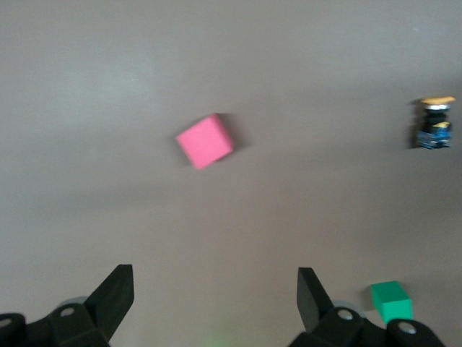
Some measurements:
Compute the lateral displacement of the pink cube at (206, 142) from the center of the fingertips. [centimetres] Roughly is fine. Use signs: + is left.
+3

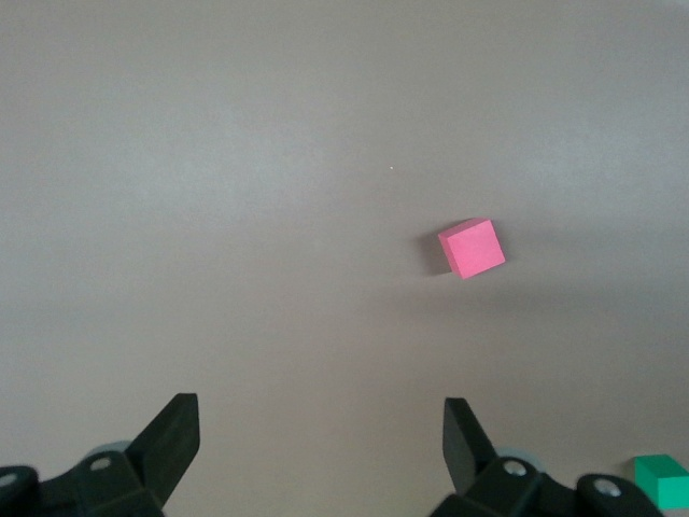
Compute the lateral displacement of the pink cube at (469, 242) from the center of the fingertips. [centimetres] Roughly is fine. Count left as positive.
-17

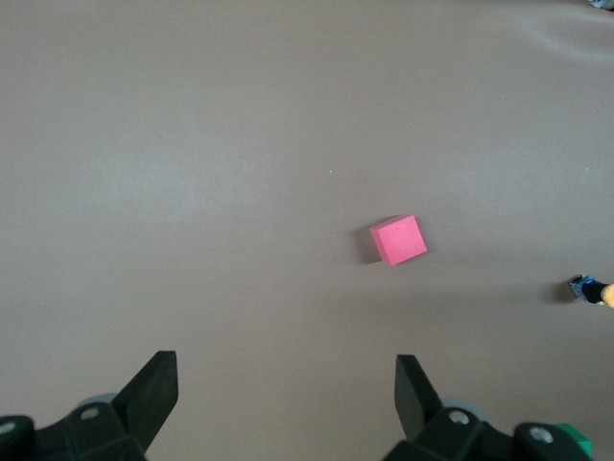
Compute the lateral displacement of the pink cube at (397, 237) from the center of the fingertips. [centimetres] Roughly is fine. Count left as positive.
-14

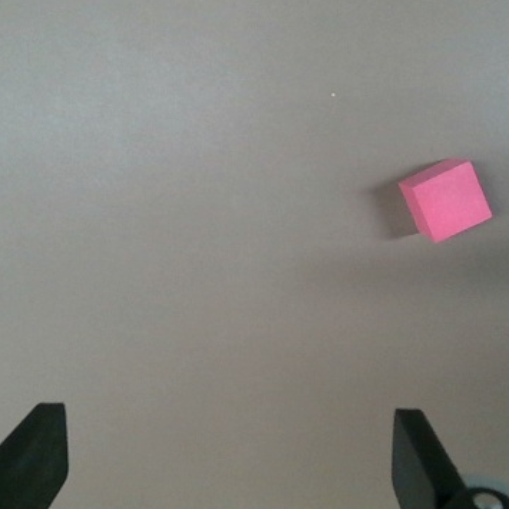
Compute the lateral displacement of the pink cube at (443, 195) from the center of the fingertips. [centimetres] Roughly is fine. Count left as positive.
-18

